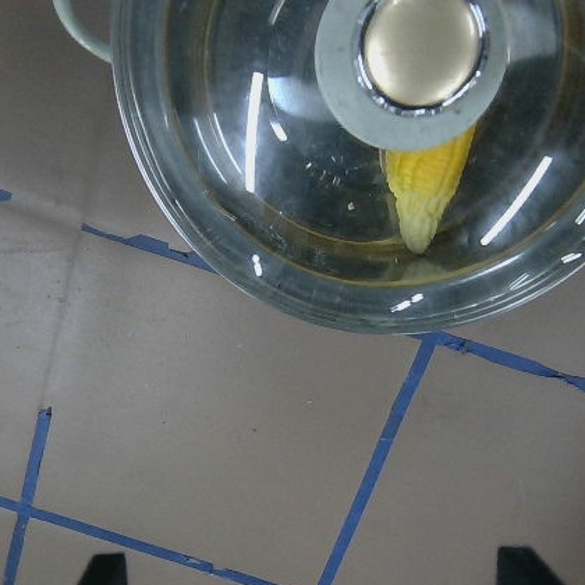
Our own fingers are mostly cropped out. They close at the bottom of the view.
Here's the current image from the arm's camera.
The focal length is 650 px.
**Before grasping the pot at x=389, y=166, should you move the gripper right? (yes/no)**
yes

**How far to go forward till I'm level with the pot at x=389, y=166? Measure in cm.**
17.8

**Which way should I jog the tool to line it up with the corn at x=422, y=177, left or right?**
right

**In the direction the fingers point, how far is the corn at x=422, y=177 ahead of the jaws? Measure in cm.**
16.8

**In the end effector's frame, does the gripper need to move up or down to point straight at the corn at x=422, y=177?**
up

